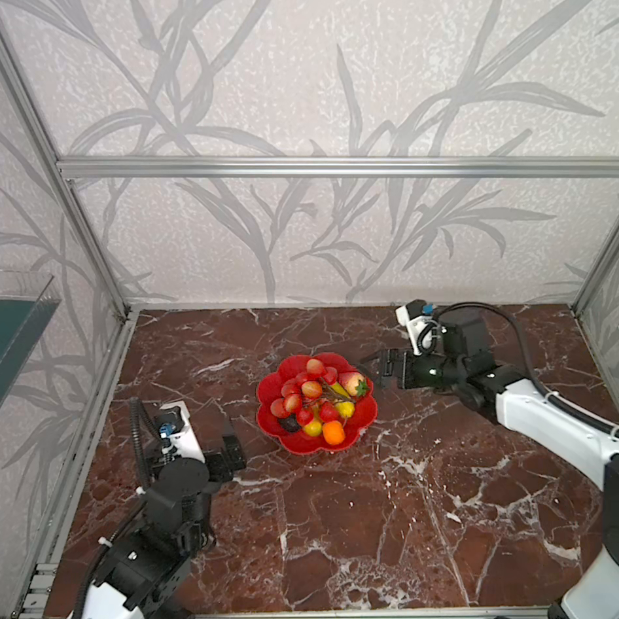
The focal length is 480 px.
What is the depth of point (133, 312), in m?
1.252
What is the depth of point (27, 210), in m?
0.904
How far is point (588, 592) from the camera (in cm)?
61.0
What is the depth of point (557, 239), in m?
1.133
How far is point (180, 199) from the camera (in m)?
1.040
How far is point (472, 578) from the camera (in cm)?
82.8
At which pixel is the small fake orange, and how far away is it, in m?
(333, 431), 0.957 m
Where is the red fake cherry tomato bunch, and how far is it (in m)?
(304, 398), 0.955 m
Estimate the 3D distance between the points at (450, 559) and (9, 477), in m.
0.795
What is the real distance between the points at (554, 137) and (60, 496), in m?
1.209
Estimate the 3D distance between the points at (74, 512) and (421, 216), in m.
0.934
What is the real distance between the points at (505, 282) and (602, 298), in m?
0.235
